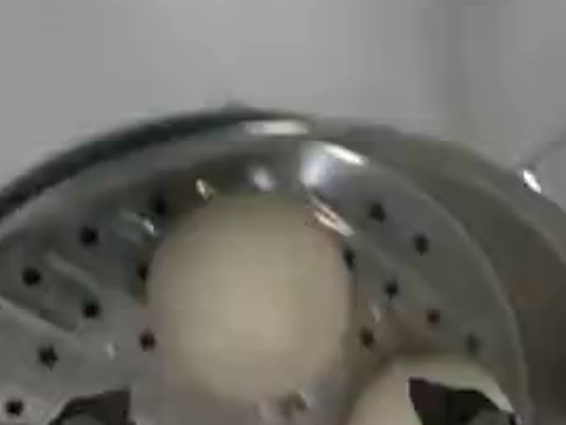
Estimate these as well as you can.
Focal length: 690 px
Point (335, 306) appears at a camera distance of 23.7cm.
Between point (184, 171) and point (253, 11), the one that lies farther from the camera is point (253, 11).
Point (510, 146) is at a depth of 48.4cm.
